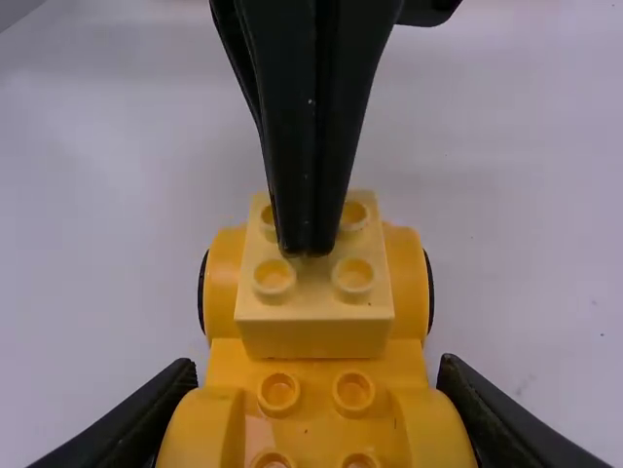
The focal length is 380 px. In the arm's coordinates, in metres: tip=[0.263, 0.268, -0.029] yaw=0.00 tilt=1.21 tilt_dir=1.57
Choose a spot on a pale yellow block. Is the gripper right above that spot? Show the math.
Pale yellow block: pixel (313, 334)
Going straight down, the gripper lands at: (315, 378)
Error right in the picture ≈ 0.000 m
Error up in the picture ≈ -0.001 m
Picture right, in the arm's axes = (cos(yaw), sin(yaw)) = (cos(0.00), sin(0.00)) = (1.000, 0.000)
Picture up, in the arm's axes = (-sin(yaw), cos(yaw)) = (0.000, 1.000)
Move = error right * picture right + error up * picture up = 0.000 * (1.000, 0.000) + (-0.001) * (0.000, 1.000) = (0.000, -0.001) m
Goal = tip + move = (0.263, 0.268) + (0.000, -0.001) = (0.263, 0.267) m
Length of the move = sqrt(0.000^2 + (-0.001)^2) = 0.001 m
Lined up (within 0.02 m)? 0.001 < 0.02, so yes
